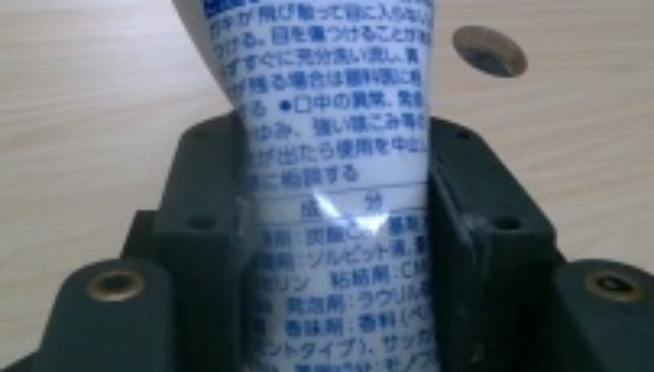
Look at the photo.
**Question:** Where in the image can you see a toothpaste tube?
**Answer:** [318, 82]

